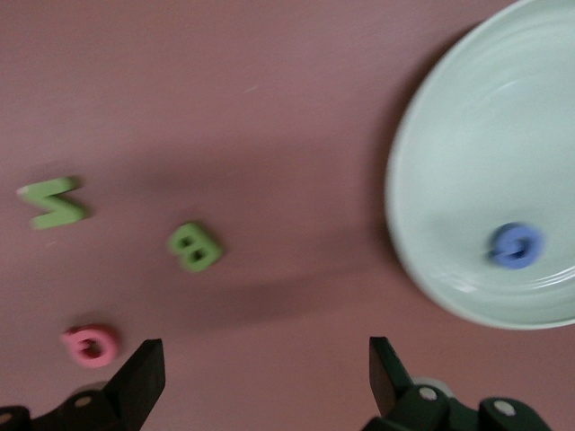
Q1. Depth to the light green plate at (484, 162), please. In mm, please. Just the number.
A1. 216

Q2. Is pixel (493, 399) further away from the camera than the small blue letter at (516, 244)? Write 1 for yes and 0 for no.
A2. 0

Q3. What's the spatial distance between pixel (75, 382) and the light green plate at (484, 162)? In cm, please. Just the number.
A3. 33.8

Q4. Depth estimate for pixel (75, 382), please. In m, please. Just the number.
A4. 0.271

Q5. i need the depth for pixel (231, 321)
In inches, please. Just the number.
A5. 10.0

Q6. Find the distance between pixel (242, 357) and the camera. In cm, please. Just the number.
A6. 26.3

